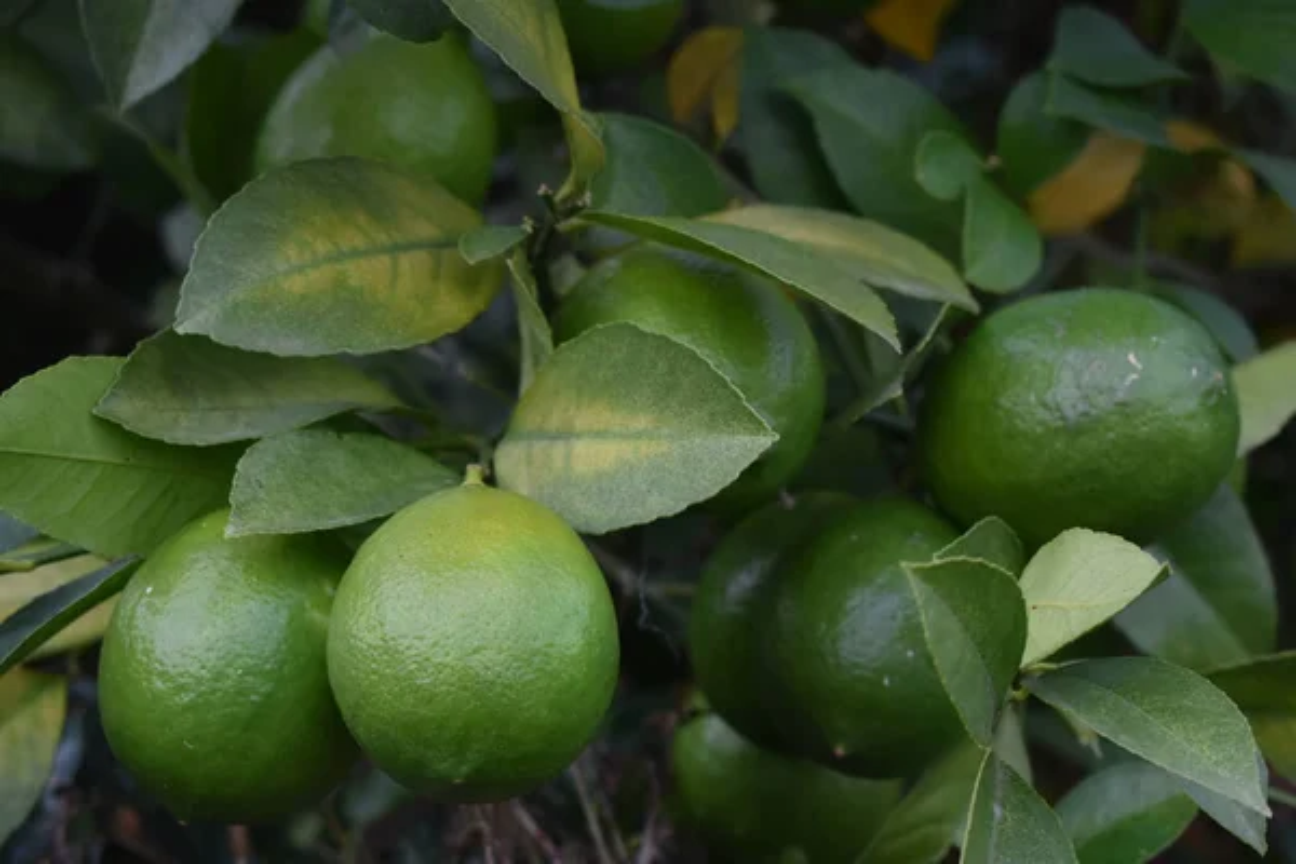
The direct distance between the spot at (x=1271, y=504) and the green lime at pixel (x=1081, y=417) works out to twelve inches.
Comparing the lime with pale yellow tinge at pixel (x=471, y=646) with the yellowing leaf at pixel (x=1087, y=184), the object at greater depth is the yellowing leaf.
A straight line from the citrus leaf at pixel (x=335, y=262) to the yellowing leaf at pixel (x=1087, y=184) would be nine inches long.
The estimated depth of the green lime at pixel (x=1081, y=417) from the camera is eighteen inches.
